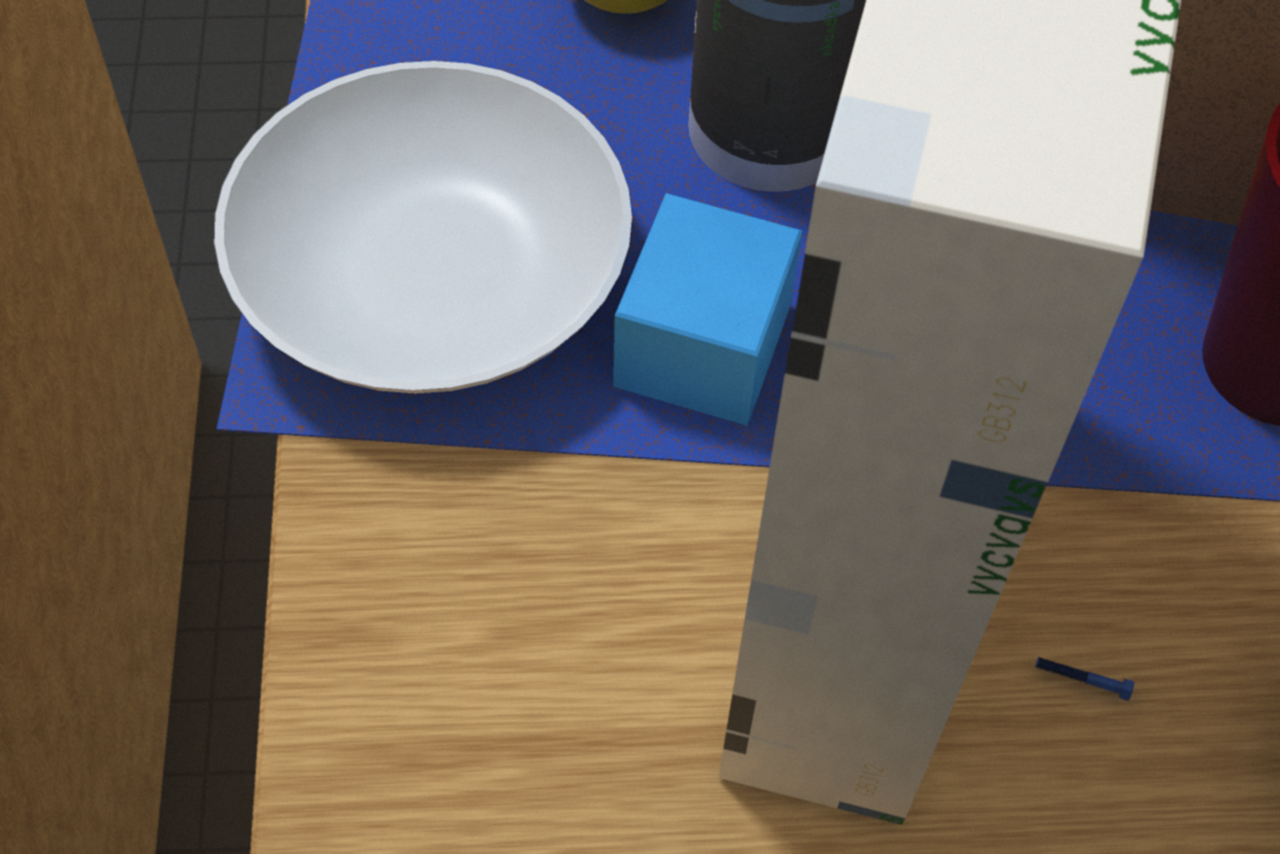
Tell me the distance between the box at (936, 368) and point (1150, 303). Give it in mm.
Answer: In the real scene, the box at (936, 368) and point (1150, 303) are separated by 325 millimetres, point to point.
Say which is more distant from the camera: the box at (936, 368) or the block at (705, 308).
Answer: Between the box at (936, 368) and the block at (705, 308), the one lying at greater depth is the block.
Need depth of the bowl at (423, 226) from the camera. Give it in mm.
Answer: The scene depth at the bowl at (423, 226) is 653 millimetres.
From where the camera sits, does the bolt at (1088, 677) lie nearer than point (849, 279)?
Answer: no
Estimate how far from the lens point (67, 778) is. Give it in mm.
Answer: The scene depth at point (67, 778) is 996 millimetres.
Can you see whether point (457, 132) or point (34, 523) is farther from the camera?
Answer: Comparing point (457, 132) with point (34, 523), the object at greater depth is point (34, 523).
Determine the distance from the block at (705, 308) to the bowl at (423, 226). Give it in mm.
Answer: As the crow flies, the block at (705, 308) to the bowl at (423, 226) is 122 millimetres.
